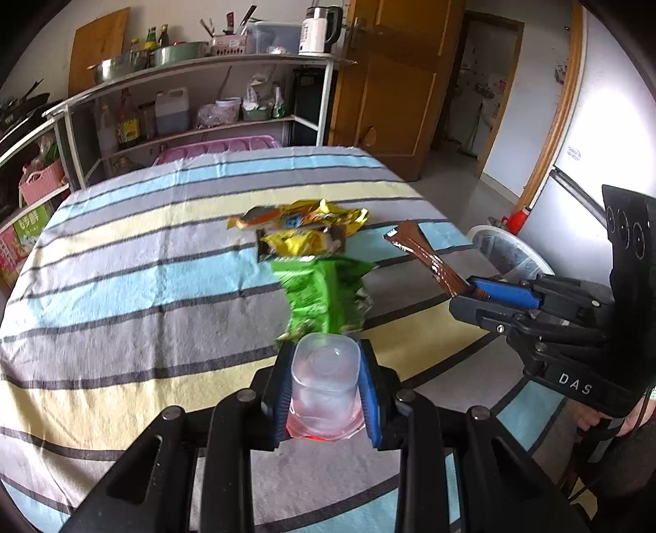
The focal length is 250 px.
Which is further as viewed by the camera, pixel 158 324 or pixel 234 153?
pixel 234 153

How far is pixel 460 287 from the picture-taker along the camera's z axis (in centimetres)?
15.1

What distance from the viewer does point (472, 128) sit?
267.0 cm

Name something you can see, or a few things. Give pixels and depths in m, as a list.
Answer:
- gold wrapper [328, 215]: 0.233 m
- yellow wrapper [301, 242]: 0.169 m

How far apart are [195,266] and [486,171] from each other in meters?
2.823

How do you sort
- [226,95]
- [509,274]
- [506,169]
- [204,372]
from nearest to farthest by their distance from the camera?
[204,372] → [509,274] → [226,95] → [506,169]

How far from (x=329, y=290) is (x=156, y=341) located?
12.3 centimetres

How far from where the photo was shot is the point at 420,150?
1.433 meters

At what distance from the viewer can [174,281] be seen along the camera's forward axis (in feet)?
0.584

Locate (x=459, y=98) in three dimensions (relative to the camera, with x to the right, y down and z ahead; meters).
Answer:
(1.722, -2.333, 2.230)

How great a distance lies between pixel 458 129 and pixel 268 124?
2.846 m

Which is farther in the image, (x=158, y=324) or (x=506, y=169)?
(x=506, y=169)

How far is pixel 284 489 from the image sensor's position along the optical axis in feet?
0.317

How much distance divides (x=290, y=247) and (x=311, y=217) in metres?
0.077

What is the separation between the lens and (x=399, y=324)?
0.179 meters

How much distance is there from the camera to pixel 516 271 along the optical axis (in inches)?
16.19

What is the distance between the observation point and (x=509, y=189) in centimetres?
190.0

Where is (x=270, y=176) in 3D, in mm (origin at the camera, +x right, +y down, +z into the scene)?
(-72, -140, 312)
